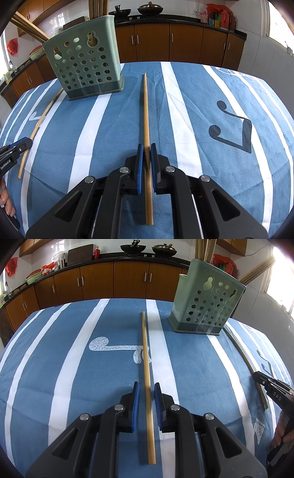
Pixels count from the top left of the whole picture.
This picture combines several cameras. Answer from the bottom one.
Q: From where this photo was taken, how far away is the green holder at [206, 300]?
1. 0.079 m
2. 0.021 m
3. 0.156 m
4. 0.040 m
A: 3
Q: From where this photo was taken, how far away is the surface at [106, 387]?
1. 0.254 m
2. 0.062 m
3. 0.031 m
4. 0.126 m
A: 4
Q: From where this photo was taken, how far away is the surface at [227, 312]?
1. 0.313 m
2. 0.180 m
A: 2
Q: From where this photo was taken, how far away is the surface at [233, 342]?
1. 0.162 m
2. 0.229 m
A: 2
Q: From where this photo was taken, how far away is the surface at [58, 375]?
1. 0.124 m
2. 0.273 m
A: 1
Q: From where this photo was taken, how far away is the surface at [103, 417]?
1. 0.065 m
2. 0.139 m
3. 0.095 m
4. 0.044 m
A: 1
